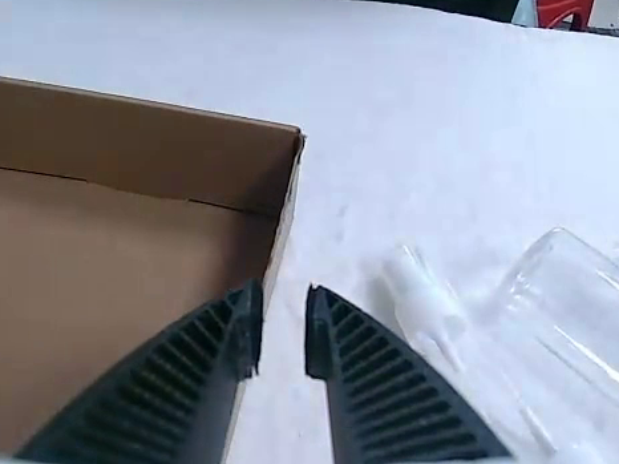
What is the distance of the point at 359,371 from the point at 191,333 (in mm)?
34

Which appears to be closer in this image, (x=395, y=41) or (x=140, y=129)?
(x=140, y=129)

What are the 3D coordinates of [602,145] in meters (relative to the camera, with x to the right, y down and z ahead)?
(0.167, -0.049, 0.343)

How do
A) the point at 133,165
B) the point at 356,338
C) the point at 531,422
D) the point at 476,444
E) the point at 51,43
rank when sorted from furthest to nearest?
the point at 51,43 > the point at 133,165 > the point at 531,422 > the point at 356,338 > the point at 476,444

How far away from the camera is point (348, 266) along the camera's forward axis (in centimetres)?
27.0

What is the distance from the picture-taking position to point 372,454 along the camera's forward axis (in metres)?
0.09

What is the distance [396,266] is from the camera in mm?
267

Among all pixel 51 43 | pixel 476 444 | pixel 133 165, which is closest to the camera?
pixel 476 444

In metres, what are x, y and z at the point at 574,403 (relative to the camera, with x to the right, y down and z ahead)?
(0.100, 0.064, 0.230)

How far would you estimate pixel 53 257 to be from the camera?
0.26 meters

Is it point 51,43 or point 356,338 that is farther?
point 51,43

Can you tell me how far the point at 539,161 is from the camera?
1.082 feet

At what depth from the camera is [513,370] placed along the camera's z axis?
0.24 metres

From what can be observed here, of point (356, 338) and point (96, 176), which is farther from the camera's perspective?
point (96, 176)

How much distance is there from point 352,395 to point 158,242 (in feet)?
0.61

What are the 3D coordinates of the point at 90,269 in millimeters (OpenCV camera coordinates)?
(-93, 16, 256)

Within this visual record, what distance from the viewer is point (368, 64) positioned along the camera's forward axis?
38.6 centimetres

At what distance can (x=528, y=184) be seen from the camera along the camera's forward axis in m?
0.32

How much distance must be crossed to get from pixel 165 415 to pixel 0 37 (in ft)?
1.18

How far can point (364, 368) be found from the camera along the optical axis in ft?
0.35

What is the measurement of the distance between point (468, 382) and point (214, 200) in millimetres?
137

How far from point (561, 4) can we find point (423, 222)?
1.30m

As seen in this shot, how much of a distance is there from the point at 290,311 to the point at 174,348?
0.467 ft
